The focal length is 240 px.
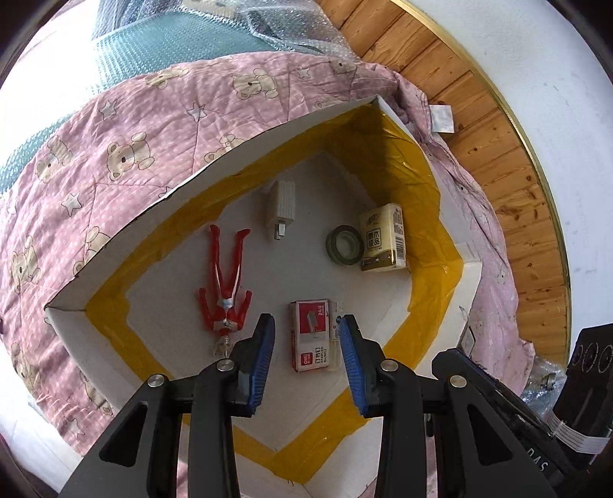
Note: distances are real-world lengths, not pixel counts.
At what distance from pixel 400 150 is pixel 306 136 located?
0.10 meters

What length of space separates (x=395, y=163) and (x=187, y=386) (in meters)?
0.26

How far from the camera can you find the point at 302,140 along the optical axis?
18.6 cm

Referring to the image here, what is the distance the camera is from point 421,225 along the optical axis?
262 mm

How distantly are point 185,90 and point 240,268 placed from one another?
0.768 ft

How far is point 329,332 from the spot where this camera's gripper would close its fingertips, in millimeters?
115

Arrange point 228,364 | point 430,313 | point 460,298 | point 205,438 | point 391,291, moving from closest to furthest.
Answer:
point 205,438
point 228,364
point 460,298
point 430,313
point 391,291

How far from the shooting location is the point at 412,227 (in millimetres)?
274

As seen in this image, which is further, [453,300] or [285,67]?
[285,67]

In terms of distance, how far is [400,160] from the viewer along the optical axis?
222mm

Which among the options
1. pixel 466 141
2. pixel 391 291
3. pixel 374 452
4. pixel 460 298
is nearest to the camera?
pixel 374 452

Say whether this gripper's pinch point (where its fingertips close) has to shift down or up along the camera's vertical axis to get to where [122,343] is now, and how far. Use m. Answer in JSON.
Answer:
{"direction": "down", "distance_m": 0.023}

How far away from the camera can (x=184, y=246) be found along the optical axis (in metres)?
0.19

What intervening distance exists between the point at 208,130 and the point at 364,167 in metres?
0.19

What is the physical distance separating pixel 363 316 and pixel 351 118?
0.738ft

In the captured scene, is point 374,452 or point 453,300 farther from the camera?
point 453,300

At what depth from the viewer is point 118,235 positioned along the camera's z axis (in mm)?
82

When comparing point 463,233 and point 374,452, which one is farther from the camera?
point 463,233

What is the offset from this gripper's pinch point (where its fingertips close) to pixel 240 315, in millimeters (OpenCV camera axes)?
(-61, 18, 79)

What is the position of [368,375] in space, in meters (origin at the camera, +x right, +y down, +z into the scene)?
(0.022, 0.041, 0.074)

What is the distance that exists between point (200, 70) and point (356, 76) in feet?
0.87

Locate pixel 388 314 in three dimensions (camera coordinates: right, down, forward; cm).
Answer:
(10.7, 7.2, 28.8)

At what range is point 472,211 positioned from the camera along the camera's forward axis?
44.1 cm

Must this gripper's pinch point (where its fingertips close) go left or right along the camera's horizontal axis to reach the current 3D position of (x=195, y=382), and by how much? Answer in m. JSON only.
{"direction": "left", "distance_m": 0.037}

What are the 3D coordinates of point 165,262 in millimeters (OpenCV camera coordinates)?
(-126, 3, 184)

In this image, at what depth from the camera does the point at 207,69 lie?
216mm

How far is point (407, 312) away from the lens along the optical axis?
264 mm
